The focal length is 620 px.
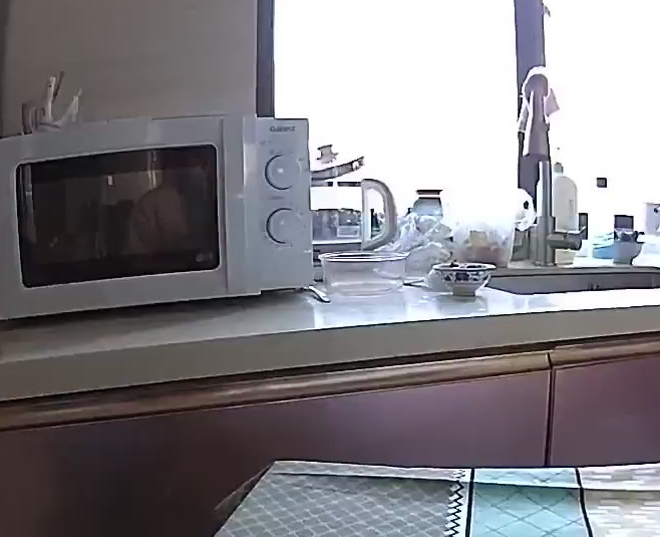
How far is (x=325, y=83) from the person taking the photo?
1.347m

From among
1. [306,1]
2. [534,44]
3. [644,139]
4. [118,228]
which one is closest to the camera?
[118,228]

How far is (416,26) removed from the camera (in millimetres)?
1389

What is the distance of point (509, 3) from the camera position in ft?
4.740

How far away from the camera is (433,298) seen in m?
0.835

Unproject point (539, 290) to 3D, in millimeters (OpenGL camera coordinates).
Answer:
(409, -36, -1168)

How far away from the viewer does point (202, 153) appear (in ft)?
2.585

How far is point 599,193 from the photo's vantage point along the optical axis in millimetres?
1360

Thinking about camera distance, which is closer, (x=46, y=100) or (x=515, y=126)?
(x=46, y=100)

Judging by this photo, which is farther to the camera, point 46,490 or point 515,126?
point 515,126

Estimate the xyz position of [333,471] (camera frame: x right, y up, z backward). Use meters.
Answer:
(0.001, -0.160, -0.473)

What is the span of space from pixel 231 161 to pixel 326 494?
486 mm

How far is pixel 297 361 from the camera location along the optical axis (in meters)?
0.649

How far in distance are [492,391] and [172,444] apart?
0.380 meters

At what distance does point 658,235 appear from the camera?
4.660ft

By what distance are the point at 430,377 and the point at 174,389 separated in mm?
288

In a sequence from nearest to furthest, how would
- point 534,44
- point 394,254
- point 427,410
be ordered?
1. point 427,410
2. point 394,254
3. point 534,44

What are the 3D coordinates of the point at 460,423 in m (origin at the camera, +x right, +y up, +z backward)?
(0.156, -0.182, -0.708)

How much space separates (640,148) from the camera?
63.29 inches

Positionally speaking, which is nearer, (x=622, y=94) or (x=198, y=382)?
(x=198, y=382)

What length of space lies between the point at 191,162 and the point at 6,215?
10.14 inches

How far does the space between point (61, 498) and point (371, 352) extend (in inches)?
14.91

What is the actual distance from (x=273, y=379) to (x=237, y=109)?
2.276ft
